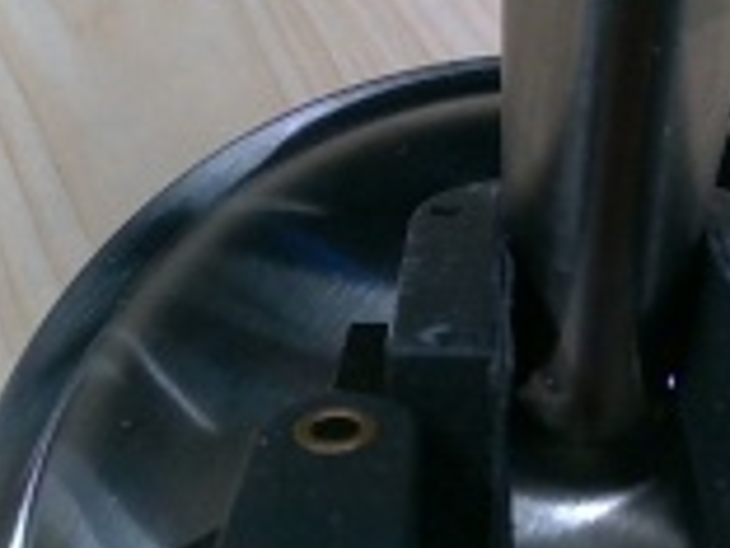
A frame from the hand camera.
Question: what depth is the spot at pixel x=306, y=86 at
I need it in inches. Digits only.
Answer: 6.9

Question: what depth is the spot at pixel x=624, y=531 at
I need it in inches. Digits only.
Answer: 3.5

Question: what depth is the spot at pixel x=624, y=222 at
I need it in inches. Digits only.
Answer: 2.7

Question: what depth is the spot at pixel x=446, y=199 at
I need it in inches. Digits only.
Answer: 3.7

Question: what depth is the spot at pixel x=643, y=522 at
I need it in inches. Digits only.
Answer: 3.6

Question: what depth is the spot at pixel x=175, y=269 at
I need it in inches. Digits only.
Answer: 5.4

